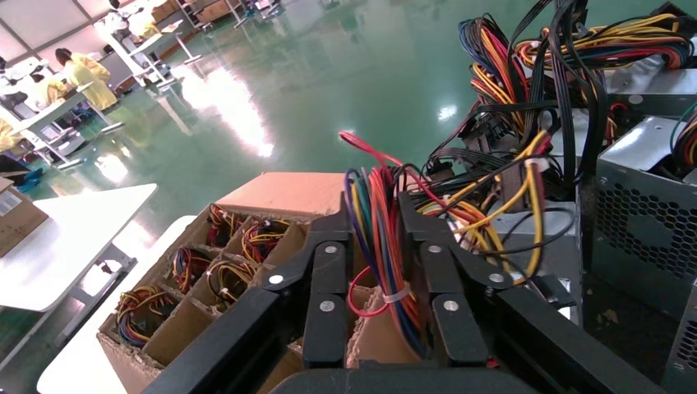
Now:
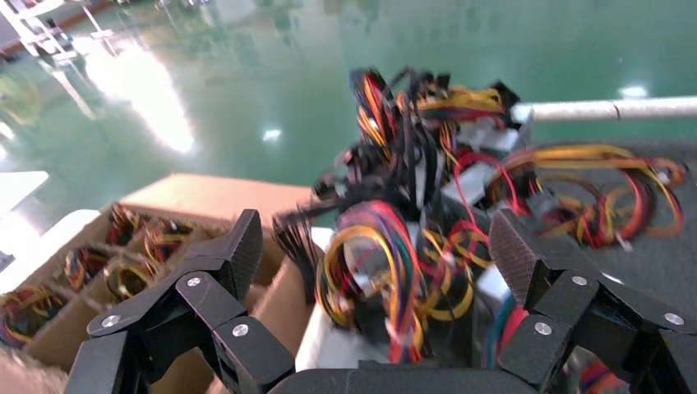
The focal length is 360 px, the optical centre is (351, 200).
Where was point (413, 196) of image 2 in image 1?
[568, 165]
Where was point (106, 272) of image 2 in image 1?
[208, 272]
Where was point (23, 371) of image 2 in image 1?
[143, 370]
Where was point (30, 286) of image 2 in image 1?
[145, 287]
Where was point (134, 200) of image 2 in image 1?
[229, 201]
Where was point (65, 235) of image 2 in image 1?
[172, 240]
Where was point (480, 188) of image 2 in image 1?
[661, 148]
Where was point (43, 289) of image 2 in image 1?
[156, 289]
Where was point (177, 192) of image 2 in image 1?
[268, 190]
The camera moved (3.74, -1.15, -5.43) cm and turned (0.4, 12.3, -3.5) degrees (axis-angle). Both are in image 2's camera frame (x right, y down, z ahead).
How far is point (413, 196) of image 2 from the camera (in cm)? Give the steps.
In image 1: (568, 165)
Lens distortion: small
Without the rotation = (568, 165) rotated by (-0.4, -12.3, 3.5) degrees = (475, 181)
Shift in x = 475 - 413 = 62 px
Pixels from centre = 475 - 351 = 124 px
Depth = (focal length × move right - pixels from centre × move ahead) / shift = (360 × 3.74 - 124 × (-5.43)) / 62 = (1346.4 - (-673.32)) / 62 = 2019.72 / 62 = 32.6 cm
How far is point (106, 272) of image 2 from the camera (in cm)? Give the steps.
In image 1: (208, 272)
Lens distortion: small
Without the rotation = (208, 272) rotated by (-0.4, -12.3, 3.5) degrees = (103, 271)
Shift in x = 103 - 106 = -3 px, too small to triangulate
Depth by eye ≈ 50.5 cm
